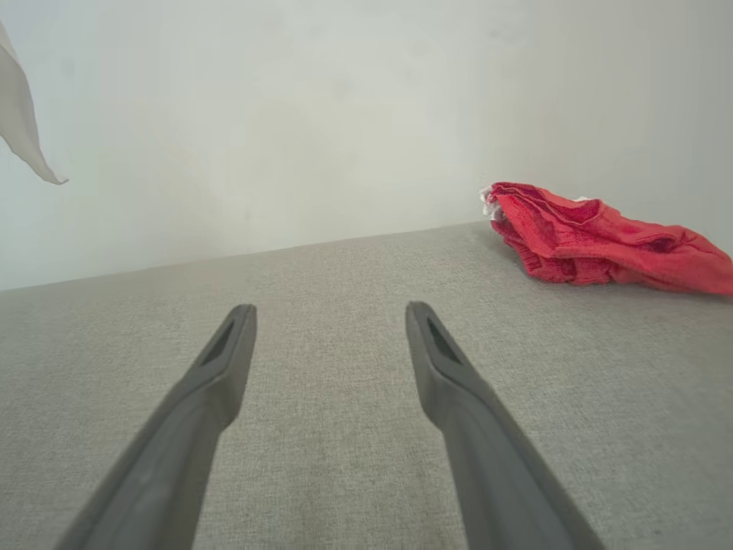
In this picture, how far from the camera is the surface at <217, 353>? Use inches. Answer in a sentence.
The surface at <217, 353> lies at roughly 3.4 inches from the camera.
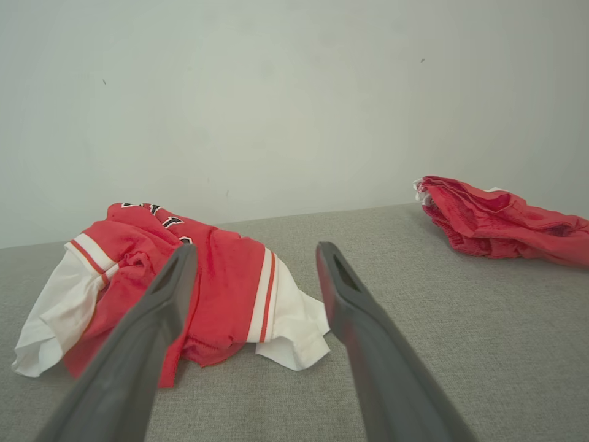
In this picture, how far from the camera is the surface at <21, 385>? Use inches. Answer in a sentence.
The surface at <21, 385> lies at roughly 8.4 inches from the camera.
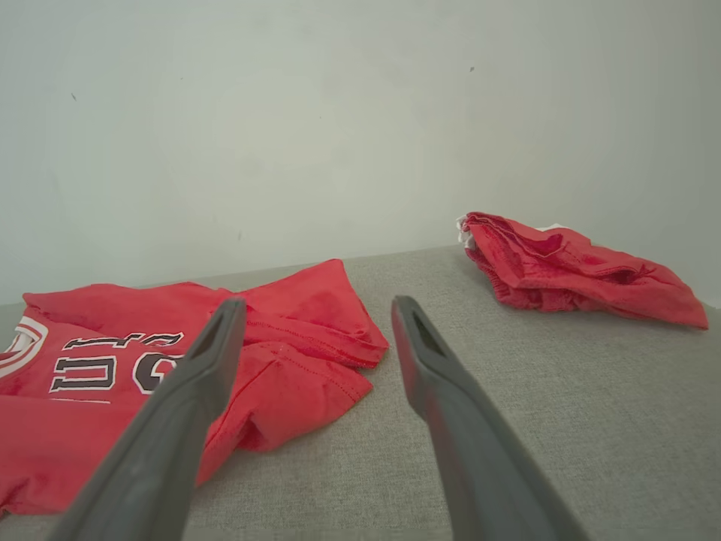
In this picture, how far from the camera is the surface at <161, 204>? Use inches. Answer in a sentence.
The surface at <161, 204> lies at roughly 22.6 inches from the camera.
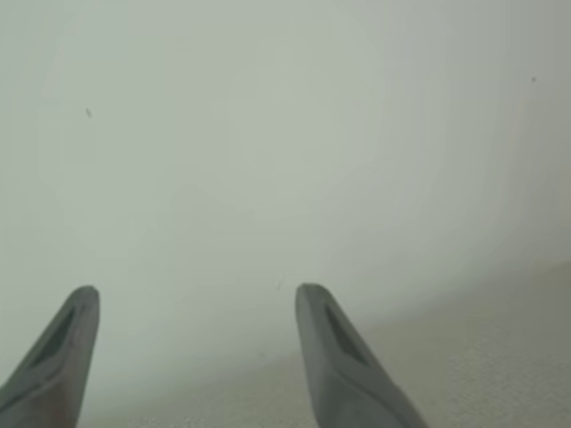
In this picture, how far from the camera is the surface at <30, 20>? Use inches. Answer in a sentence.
The surface at <30, 20> lies at roughly 16.7 inches from the camera.
